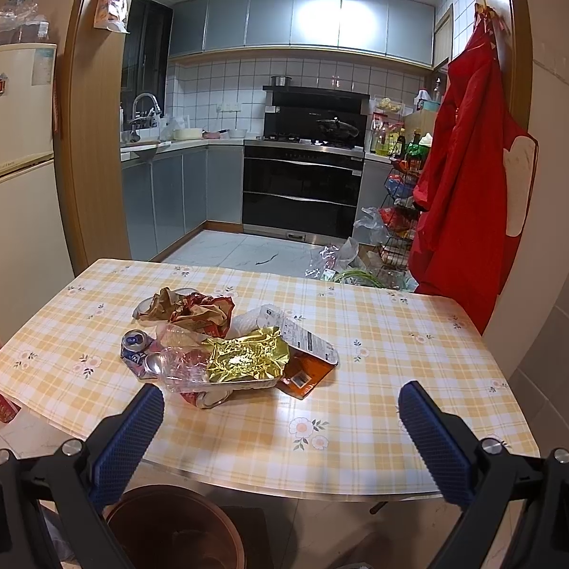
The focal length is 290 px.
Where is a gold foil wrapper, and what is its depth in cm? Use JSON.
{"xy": [259, 355], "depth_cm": 44.5}
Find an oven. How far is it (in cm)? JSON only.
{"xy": [299, 189], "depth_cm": 210.6}
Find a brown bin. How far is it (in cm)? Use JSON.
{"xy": [180, 541], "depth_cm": 47.3}
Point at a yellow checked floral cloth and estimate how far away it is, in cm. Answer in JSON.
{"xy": [341, 443], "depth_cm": 41.4}
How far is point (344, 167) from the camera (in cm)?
192.8
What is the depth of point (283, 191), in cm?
214.3
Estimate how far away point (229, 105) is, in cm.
229.7
